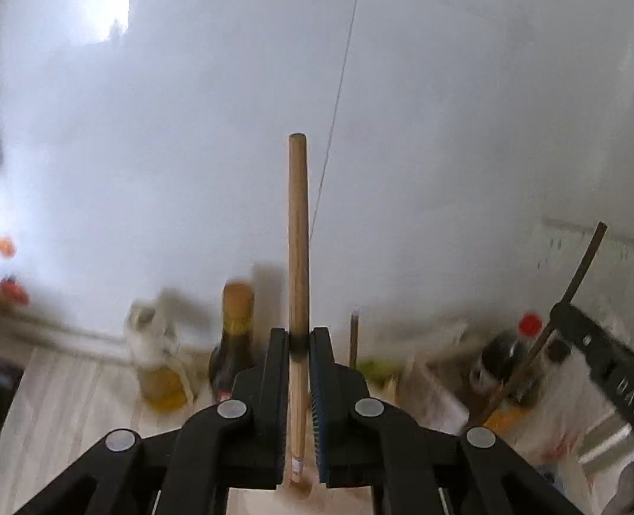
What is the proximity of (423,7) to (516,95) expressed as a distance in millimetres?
112

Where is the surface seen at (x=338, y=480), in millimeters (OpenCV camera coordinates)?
(5, 47, 65)

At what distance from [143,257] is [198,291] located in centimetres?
7.3

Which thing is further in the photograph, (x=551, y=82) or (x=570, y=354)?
(x=570, y=354)

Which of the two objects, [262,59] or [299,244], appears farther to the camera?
[262,59]

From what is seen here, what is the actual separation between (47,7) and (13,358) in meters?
0.504

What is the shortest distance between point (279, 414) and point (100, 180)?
1.002 feet

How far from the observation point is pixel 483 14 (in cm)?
20.8

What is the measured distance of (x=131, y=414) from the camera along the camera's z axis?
0.409 metres

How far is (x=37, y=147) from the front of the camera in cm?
25.6

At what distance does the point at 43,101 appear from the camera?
8.95 inches

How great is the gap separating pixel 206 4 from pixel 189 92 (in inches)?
2.80

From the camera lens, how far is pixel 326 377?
8.9 cm

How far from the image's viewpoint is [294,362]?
0.112m

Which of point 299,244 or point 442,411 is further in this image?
point 442,411

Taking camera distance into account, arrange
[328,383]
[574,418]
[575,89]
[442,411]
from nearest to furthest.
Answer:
[328,383]
[575,89]
[442,411]
[574,418]

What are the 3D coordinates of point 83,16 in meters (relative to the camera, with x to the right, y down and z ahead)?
(-0.177, -0.184, 0.187)

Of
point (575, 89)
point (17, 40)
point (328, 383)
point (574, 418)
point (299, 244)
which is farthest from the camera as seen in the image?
point (574, 418)

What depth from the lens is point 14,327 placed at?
1.385ft

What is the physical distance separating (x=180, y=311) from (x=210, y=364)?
0.074 m

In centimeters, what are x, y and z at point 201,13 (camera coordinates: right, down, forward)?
(-8.0, -17.3, 20.4)

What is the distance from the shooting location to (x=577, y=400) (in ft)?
1.184

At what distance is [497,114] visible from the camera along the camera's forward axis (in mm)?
264
